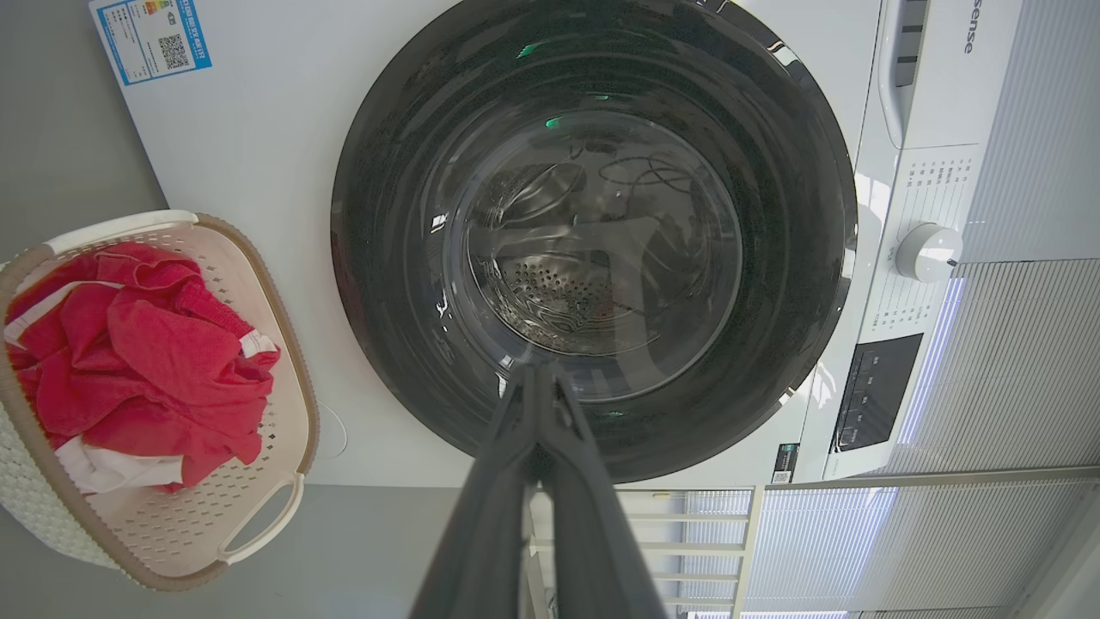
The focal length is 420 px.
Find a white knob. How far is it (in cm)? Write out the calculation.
Position in the image: (930, 250)
Edges: (900, 243), (956, 261)
Size in pixels = √((956 - 900)² + (261 - 243)²) = 59 px
Real size ≈ 4.8 cm
Depth = focal length × real size / size in pixels = 420 × 4.8 / 59 = 34.2 cm
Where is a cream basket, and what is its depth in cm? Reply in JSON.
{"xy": [155, 534], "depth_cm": 34.3}
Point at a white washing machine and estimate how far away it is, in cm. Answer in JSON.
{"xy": [574, 183], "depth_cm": 39.2}
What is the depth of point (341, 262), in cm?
37.1
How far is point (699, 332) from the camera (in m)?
0.406
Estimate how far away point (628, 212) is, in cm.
39.5
